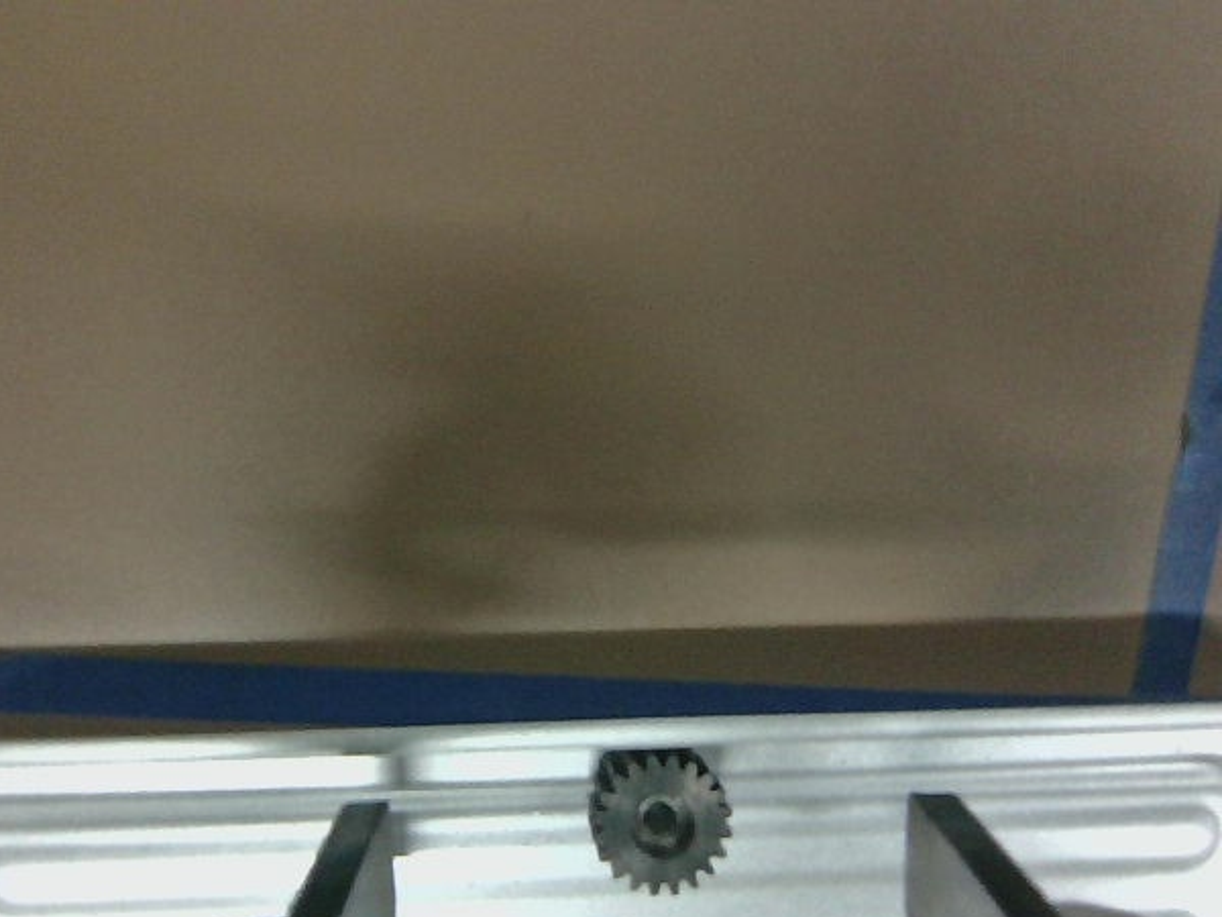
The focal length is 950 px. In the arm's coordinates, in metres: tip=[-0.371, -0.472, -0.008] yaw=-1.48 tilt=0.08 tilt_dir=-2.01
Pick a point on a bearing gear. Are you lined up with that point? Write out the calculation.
Bearing gear: pixel (658, 810)
Going straight down, the gripper lands at: (644, 830)
Offset right in the picture ≈ 0.000 m
Offset up in the picture ≈ 0.011 m
Picture right, in the arm's axes = (cos(yaw), sin(yaw)) = (cos(-1.48), sin(-1.48)) = (0.091, -0.996)
Picture up, in the arm's axes = (-sin(yaw), cos(yaw)) = (0.996, 0.091)
Move = offset right × picture right + offset up × picture up = 0.000 × (0.091, -0.996) + 0.011 × (0.996, 0.091) = (0.011, 0.001) m
New position = tip + move = (-0.371, -0.472) + (0.011, 0.001) = (-0.360, -0.471) m
Distance to move = √(0.011² + 0.001²) = 0.011 m
Lined up (within 0.02 m)? 0.011 < 0.02, so yes
